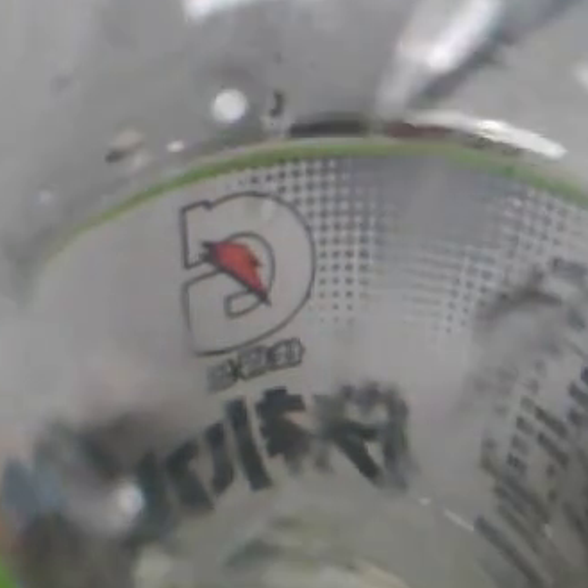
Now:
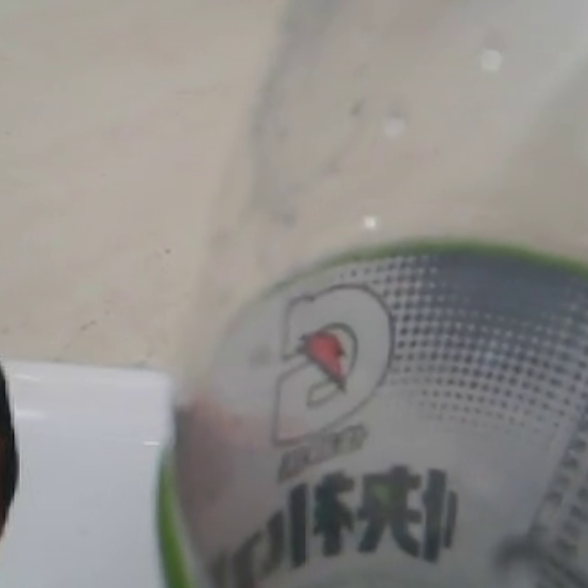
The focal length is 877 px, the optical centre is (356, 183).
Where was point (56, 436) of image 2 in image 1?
out of view
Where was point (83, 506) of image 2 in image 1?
out of view
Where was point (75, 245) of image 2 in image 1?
out of view
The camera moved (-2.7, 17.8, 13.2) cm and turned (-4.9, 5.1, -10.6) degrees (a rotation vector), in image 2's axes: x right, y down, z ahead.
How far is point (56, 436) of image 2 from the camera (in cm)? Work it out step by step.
Same point in image 1: out of view, so can't triangulate
Depth by eye ~ 24.8 cm
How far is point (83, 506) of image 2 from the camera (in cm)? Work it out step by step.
Same point in image 1: out of view, so can't triangulate
Depth by eye ~ 23.2 cm
